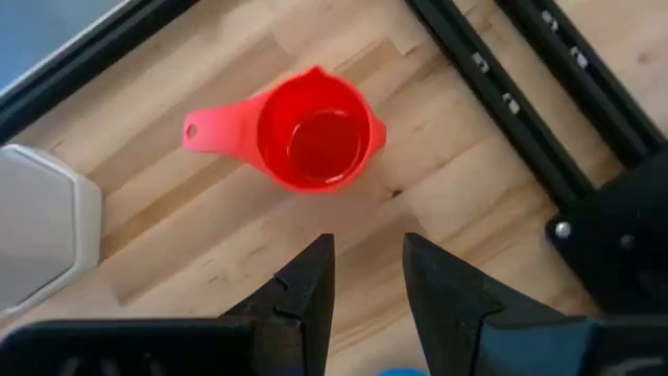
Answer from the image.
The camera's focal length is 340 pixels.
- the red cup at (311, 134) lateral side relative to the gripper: left
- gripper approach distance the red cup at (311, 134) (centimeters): 17.2
